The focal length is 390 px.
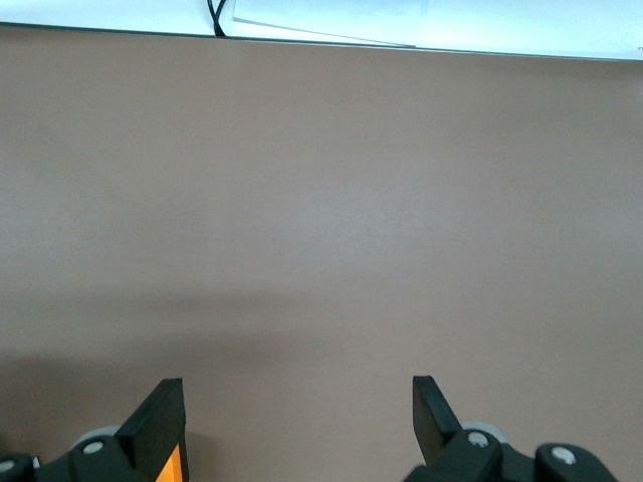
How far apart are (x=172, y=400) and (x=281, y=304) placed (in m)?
0.463

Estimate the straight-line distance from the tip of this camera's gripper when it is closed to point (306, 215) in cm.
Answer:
45.1

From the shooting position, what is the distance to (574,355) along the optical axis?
2.055 ft

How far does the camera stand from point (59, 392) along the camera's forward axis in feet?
1.893

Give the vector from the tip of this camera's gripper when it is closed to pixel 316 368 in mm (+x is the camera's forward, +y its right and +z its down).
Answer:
(438, 0, 135)

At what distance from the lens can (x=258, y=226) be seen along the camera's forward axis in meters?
0.598

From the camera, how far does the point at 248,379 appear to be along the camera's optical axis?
0.595 metres

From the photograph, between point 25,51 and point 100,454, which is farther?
point 25,51

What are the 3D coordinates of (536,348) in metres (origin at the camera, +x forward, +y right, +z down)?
(0.623, 0.342, 0.172)

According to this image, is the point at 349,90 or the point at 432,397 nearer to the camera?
the point at 432,397

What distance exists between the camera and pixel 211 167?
0.594 metres

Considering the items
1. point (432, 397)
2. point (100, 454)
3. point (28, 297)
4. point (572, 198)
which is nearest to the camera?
point (100, 454)

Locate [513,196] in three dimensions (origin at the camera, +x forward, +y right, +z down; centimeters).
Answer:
(62.3, 30.6, -7.5)

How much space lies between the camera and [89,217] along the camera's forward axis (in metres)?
0.582

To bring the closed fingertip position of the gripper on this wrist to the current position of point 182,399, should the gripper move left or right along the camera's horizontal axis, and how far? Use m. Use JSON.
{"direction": "left", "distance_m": 0.044}

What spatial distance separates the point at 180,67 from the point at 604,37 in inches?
26.78

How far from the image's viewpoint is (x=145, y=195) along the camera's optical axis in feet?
1.929

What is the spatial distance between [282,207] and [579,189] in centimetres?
48.3

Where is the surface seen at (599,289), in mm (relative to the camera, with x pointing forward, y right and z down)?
(630, 451, 77)

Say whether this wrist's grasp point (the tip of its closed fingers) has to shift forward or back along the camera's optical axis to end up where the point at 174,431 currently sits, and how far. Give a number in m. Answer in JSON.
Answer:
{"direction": "back", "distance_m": 0.024}

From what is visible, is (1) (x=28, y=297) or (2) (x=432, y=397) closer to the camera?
(2) (x=432, y=397)

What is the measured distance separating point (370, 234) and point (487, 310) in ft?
0.740

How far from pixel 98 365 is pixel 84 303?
9.5 cm

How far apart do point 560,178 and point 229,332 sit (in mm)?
583

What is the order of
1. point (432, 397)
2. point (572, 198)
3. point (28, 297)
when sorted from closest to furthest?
point (432, 397), point (28, 297), point (572, 198)

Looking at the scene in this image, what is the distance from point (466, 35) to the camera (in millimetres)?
613

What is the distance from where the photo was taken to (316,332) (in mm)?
603
